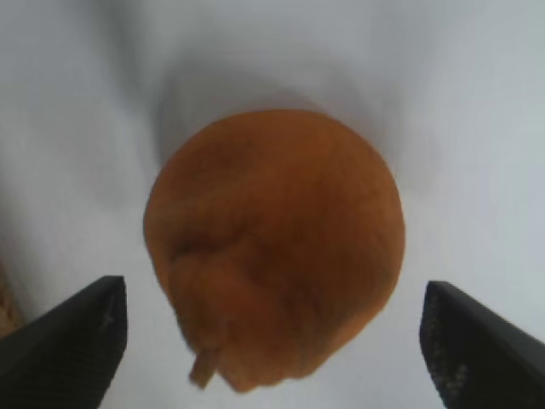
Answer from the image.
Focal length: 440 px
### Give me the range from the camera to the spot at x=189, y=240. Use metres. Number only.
0.125

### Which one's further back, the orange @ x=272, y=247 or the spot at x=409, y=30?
spot at x=409, y=30

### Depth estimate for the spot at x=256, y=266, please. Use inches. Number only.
4.5

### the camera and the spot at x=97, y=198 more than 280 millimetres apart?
no

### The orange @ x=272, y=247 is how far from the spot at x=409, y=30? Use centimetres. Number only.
8.5

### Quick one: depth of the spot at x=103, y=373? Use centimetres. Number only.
10.6

